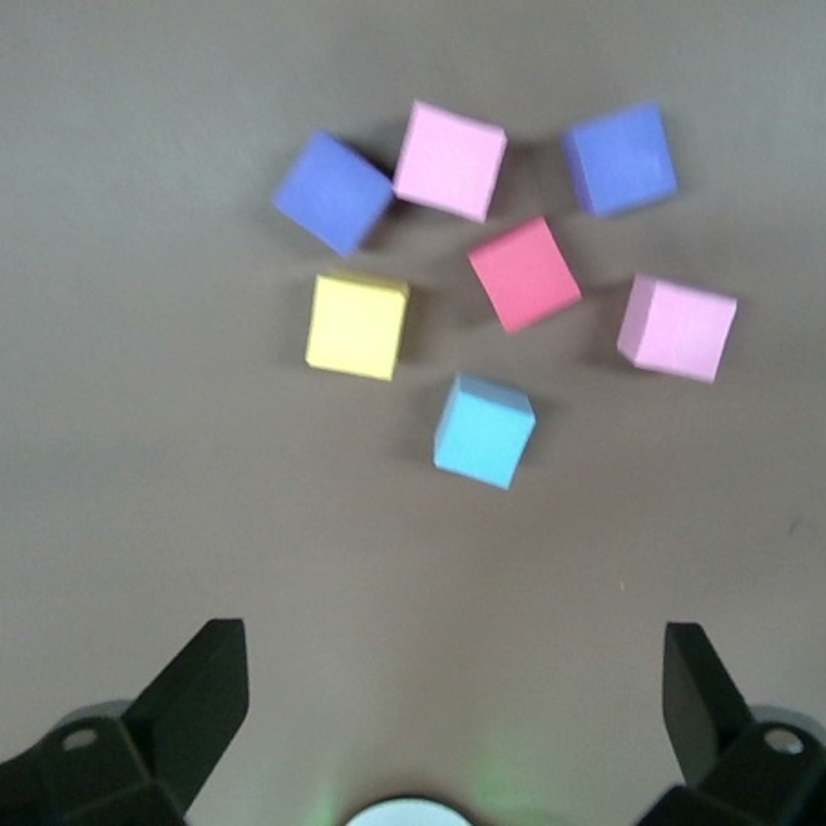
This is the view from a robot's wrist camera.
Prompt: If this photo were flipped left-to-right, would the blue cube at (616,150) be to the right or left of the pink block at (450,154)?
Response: Left

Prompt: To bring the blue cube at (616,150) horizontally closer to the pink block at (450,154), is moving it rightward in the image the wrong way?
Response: Yes

